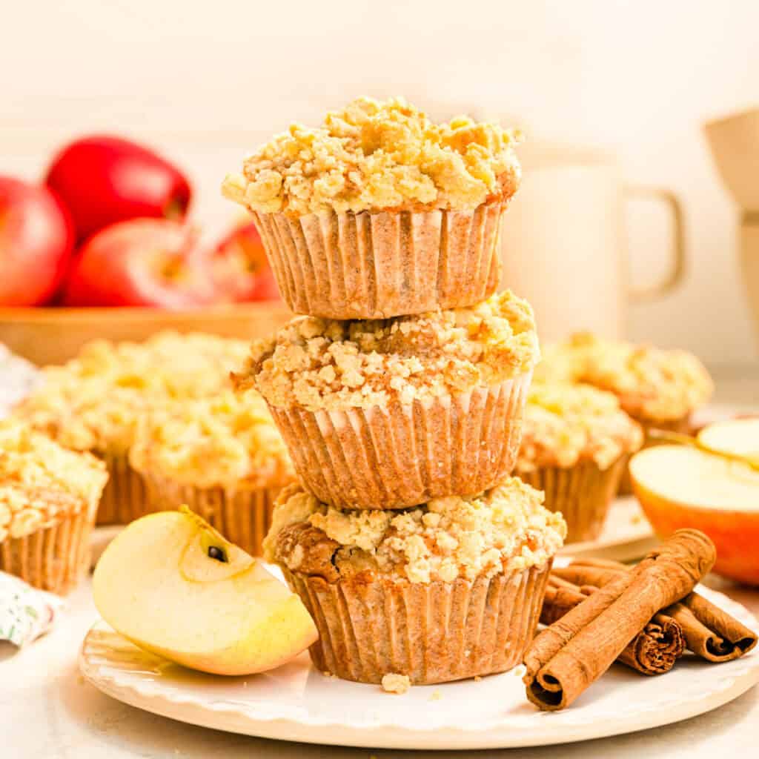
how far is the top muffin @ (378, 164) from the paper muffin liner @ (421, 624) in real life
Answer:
Measured in 3D, the distance from the paper muffin liner @ (421, 624) to the top muffin @ (378, 164) is 12.6 centimeters.
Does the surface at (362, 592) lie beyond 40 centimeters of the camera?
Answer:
yep
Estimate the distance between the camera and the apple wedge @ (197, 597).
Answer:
The camera's distance to the apple wedge @ (197, 597) comes out to 53.9 centimeters.
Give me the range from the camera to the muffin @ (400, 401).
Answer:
From the viewpoint of this photo, the muffin @ (400, 401) is 52.7 centimeters away.
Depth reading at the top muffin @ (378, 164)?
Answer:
From the look of it, the top muffin @ (378, 164) is 51.5 centimeters from the camera.
